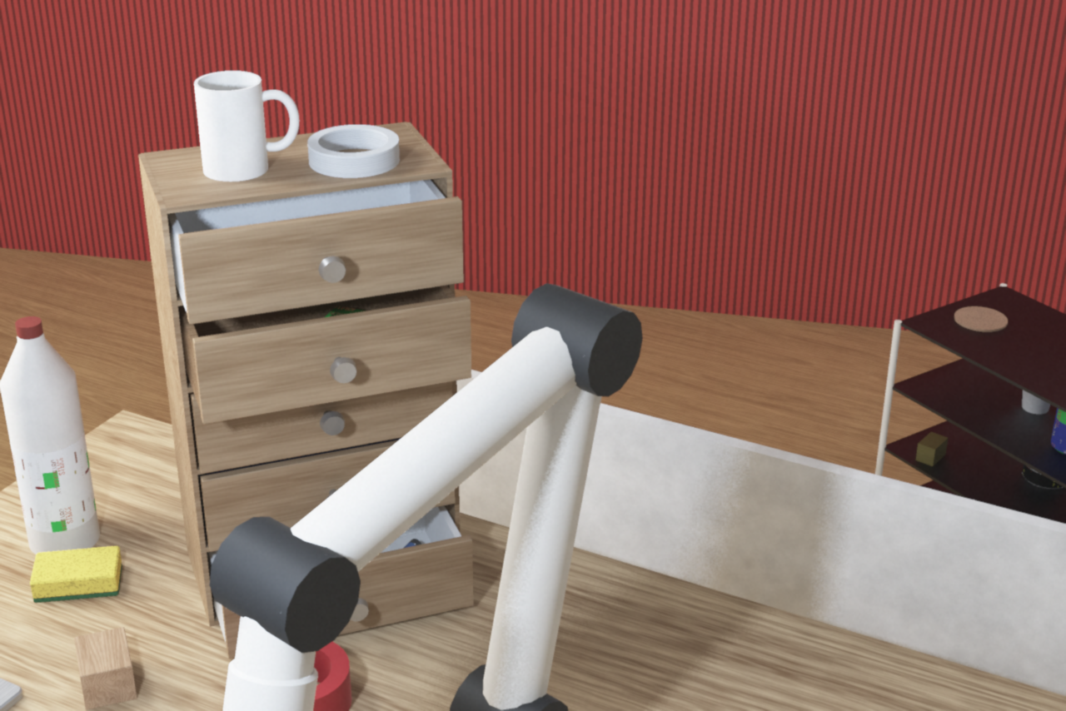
From where the picture was taken, the sponge at (77, 574) is about 1.87 m away.
As far as I can tell, the block at (105, 668) is 1.69 m from the camera.
The mug at (237, 125) appears at a camera distance of 1.62 m.
The distance of the spot at (753, 280) from the sponge at (77, 574) is about 2.71 m.
Measured from the camera, the bottle at (48, 444) is 1.88 m away.
In camera coordinates, the spot at (702, 370) has a depth of 4.05 m.
Comparing how far the spot at (659, 322) and the spot at (206, 582) are from the camera, the nearer is the spot at (206, 582).
The spot at (296, 509) has a depth from the camera of 1.79 m.
